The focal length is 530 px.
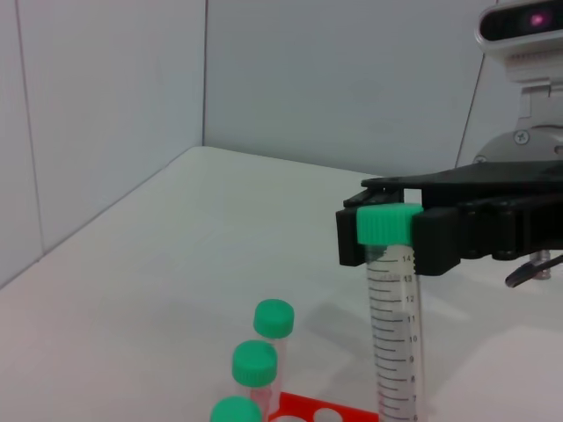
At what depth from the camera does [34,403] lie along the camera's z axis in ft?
1.168

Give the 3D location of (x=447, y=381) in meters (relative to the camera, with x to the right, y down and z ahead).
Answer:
(0.132, 0.129, 0.415)

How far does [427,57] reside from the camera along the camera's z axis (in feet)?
2.325

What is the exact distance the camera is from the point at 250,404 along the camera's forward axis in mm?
219

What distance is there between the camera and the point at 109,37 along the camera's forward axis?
0.525m

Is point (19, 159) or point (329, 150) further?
point (329, 150)

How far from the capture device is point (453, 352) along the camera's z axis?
17.58 inches

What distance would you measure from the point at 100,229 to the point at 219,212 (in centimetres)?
13.6

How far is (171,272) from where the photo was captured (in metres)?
0.509

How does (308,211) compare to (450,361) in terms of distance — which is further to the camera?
(308,211)

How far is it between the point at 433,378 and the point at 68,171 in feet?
1.223

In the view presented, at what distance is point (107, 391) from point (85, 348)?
0.161ft

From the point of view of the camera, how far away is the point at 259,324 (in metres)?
0.274

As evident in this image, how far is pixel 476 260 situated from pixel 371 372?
0.239 metres

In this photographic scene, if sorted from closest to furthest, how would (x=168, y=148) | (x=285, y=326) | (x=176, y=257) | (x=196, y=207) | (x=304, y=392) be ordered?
(x=285, y=326), (x=304, y=392), (x=176, y=257), (x=196, y=207), (x=168, y=148)

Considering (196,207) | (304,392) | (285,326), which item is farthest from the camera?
(196,207)

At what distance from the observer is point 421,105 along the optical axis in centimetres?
73.8

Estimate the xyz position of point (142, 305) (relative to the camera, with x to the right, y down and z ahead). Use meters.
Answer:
(-0.114, 0.079, 0.460)

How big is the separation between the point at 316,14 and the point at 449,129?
0.241 meters

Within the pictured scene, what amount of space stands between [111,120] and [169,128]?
149 millimetres

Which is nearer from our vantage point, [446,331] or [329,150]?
[446,331]

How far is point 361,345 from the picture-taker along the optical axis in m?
0.444

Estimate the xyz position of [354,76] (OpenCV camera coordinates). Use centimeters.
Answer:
(10.8, -18.9, 73.8)
